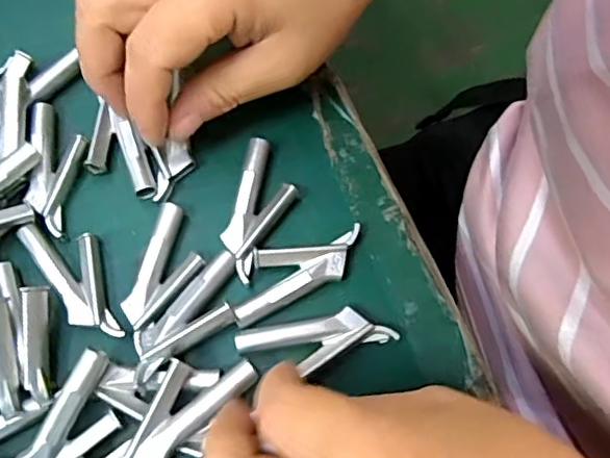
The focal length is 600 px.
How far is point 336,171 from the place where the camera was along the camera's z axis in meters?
0.28

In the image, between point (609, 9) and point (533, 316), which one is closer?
point (609, 9)

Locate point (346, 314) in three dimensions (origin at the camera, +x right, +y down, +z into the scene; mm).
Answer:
(17, 35, 247)

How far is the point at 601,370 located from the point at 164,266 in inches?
6.97

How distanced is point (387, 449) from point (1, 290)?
17.6cm

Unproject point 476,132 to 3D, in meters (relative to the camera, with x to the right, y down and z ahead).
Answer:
(0.105, -0.059, 0.369)

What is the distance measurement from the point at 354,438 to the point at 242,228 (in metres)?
0.12

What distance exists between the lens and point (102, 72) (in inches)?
9.17

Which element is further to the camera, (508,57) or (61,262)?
(508,57)

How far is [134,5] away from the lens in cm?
22.1

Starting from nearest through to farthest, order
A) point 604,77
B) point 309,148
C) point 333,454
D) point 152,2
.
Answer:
point 333,454
point 604,77
point 152,2
point 309,148

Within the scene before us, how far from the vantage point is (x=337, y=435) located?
17.3 centimetres

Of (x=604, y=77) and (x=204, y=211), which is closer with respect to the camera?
(x=604, y=77)

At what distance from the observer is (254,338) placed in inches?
9.66

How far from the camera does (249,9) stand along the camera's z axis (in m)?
0.22

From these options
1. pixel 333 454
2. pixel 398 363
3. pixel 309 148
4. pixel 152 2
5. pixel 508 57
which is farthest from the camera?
pixel 508 57

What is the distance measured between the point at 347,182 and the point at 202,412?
118 millimetres

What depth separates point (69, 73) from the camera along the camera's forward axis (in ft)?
0.94

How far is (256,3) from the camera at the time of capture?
0.712 ft

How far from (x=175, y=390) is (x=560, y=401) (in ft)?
0.58

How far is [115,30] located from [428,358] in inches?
7.05

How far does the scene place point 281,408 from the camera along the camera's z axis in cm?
18.5

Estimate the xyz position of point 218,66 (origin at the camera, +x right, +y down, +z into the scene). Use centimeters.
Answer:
(-3.5, -6.6, 24.1)
